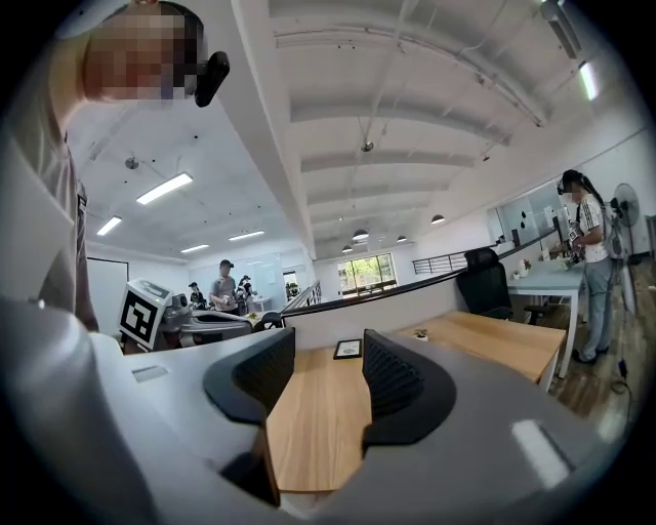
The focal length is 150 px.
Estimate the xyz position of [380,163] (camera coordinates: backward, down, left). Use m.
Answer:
(-3.444, -2.387, -1.375)

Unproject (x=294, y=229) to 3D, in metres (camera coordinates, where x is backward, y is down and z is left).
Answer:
(-2.909, -0.553, 0.607)

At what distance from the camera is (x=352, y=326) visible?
959mm

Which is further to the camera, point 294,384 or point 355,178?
point 355,178

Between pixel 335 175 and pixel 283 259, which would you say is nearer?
pixel 335 175

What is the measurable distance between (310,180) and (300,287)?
360.8cm

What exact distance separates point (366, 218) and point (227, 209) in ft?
17.397

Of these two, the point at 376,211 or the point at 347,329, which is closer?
the point at 347,329

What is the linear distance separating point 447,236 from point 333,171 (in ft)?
16.578

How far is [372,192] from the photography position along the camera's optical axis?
192.74 inches

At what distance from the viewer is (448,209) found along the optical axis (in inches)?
201.19

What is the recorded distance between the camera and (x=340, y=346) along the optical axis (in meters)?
0.884

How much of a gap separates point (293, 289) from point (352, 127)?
5091 millimetres

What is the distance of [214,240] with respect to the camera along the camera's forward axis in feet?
17.625

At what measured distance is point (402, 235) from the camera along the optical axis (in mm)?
6139

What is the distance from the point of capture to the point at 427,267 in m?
5.686

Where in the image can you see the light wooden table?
(308, 441)

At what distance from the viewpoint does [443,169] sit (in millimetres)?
4006
